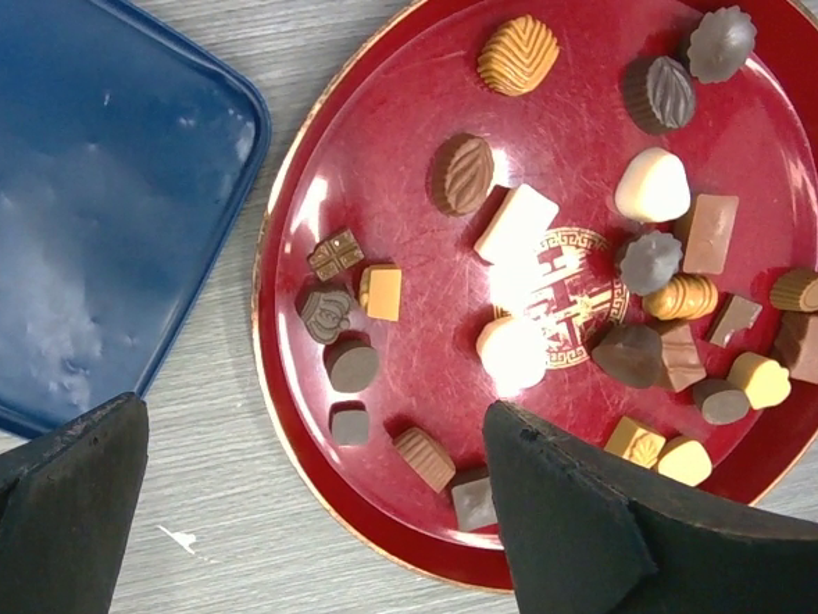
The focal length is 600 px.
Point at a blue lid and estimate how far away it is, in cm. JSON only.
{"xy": [2, 149], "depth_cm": 24.9}
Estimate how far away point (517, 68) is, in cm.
24.6
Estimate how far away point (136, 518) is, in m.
0.303
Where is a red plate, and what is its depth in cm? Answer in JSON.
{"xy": [779, 142], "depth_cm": 28.7}
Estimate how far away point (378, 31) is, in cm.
23.0
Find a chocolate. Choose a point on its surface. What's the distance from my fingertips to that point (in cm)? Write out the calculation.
Where the fingertips would meet: pixel (313, 409), depth ≈ 14.9 cm
Chocolate: pixel (807, 336), depth ≈ 29.5 cm
Forward = object depth - fingertip depth = 29.5 - 14.9 = 14.6 cm
Right of the fingertips ≈ 24.3 cm
Down from the fingertips ≈ -1.8 cm
Straight-line distance = sqrt(forward^2 + right^2 + down^2) = sqrt(14.6^2 + 24.3^2 + (-1.8)^2) = 28.4 cm
